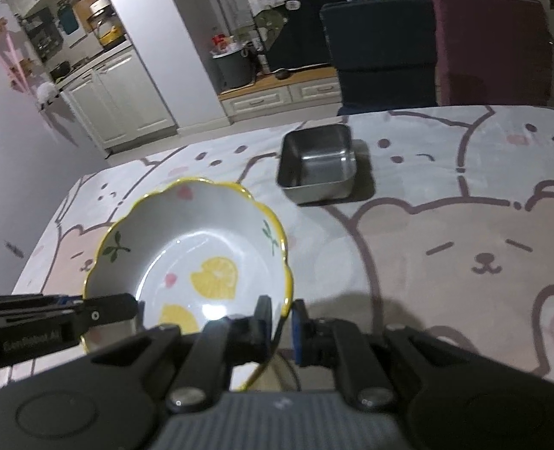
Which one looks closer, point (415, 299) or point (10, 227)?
point (415, 299)

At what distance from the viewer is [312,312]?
1.092ft

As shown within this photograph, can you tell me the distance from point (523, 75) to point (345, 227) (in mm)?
1965

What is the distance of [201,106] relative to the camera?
7.306 feet

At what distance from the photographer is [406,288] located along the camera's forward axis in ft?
1.03

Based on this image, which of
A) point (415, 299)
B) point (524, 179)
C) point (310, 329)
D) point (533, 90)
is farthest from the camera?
point (533, 90)

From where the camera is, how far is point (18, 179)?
832 millimetres

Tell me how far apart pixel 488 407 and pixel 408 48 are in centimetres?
116.7

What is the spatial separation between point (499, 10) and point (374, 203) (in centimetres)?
174.2

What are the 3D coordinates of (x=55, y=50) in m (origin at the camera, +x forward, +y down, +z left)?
(2.289, -1.799, 2.271)

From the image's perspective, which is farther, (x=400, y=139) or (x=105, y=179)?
(x=105, y=179)

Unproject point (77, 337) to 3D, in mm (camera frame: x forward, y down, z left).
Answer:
(150, 64, 117)

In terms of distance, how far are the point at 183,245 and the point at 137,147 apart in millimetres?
2801

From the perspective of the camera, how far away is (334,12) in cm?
88.1

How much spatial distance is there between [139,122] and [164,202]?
104.05 inches

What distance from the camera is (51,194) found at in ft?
3.20

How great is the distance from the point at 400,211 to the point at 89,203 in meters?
0.67

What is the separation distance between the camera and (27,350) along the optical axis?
0.11 m

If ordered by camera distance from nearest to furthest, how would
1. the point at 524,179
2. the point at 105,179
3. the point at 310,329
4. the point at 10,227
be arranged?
the point at 310,329 → the point at 524,179 → the point at 105,179 → the point at 10,227

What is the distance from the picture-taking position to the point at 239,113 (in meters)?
2.25

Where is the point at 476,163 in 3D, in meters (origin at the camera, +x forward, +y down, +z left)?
(0.392, -0.091, -0.290)

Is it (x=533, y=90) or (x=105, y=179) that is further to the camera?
(x=533, y=90)

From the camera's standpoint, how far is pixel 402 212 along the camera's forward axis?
1.249ft
